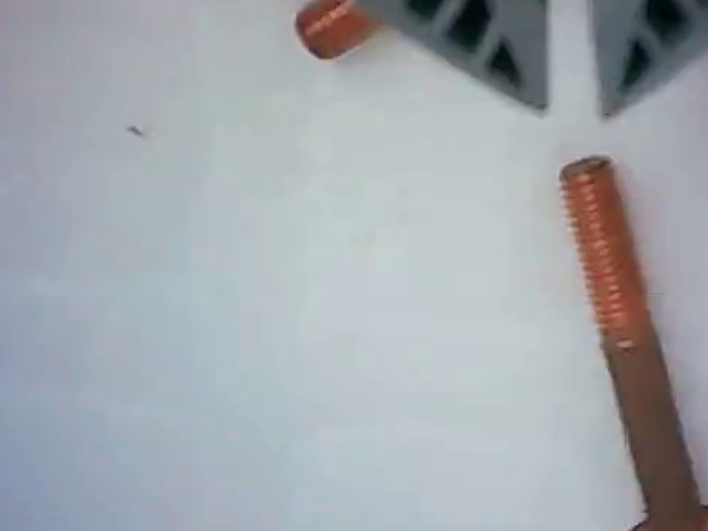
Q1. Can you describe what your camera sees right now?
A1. I see a plain white surface with a long, reddish-brown threaded rod or bolt on the right, running out of view at the bottom. The end of another orange-brown piece shows at the top, partly hidden by one of my two grey gripper fingers. There is also a tiny dark speck at the upper left.

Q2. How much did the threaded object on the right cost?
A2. I can't tell its price from what I see.

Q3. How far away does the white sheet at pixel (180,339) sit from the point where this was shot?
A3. Approx. 0.229 m

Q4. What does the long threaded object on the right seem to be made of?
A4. Metal, probably

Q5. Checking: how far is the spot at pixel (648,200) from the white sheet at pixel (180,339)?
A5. Approx. 0.170 m

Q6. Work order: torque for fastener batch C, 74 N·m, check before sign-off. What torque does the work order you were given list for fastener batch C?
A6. 74 N·m

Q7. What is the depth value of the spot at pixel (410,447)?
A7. Approx. 0.229 m

